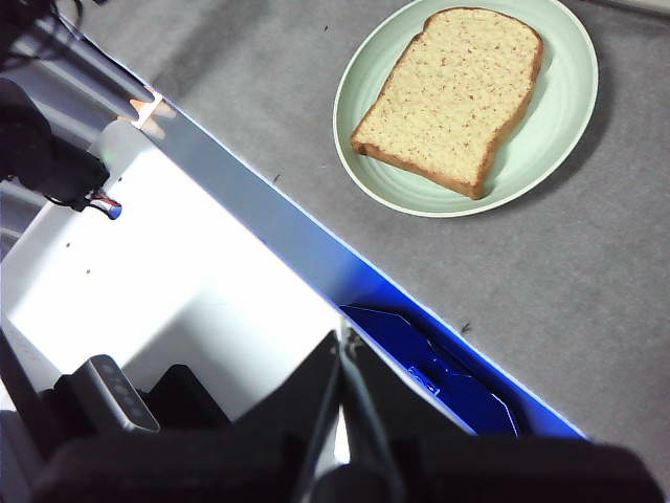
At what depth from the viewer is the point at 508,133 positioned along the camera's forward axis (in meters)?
0.348

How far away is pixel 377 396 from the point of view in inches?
3.60

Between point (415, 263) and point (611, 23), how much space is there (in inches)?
8.98

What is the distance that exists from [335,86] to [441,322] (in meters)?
0.237

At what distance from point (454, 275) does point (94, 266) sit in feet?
1.200

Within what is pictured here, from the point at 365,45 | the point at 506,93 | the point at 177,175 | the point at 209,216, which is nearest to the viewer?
the point at 506,93

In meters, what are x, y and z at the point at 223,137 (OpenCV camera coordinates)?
(-0.119, -0.111, 0.469)

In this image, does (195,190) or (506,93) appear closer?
(506,93)

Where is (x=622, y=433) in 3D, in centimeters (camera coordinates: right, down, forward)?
(16.7, 11.0, 28.3)

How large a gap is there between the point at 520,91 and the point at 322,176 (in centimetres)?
17.0

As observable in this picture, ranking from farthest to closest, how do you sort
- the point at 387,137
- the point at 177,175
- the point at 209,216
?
the point at 177,175 → the point at 209,216 → the point at 387,137

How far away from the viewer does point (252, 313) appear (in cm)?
40.2

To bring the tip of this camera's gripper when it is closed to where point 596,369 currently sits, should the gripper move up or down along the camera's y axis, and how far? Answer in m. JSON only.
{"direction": "down", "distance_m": 0.049}

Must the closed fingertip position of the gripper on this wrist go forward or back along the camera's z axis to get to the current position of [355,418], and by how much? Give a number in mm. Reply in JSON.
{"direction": "back", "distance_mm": 32}

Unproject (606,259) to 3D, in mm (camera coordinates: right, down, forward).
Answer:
(172, 6, 309)

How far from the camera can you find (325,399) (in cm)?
9.2

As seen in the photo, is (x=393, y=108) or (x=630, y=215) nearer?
(x=630, y=215)

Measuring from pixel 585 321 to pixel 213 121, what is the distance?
381mm

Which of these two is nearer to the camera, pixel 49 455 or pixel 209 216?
pixel 49 455

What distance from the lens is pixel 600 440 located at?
286 mm

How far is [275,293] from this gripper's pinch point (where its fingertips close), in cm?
27.1

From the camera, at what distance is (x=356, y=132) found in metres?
0.388

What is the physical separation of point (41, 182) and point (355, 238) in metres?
0.300

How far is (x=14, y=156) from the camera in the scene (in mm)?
403

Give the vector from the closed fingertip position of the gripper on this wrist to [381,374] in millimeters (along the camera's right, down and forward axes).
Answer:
(8, 1, -32)

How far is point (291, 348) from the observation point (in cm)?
38.0

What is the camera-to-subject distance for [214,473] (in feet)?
0.172
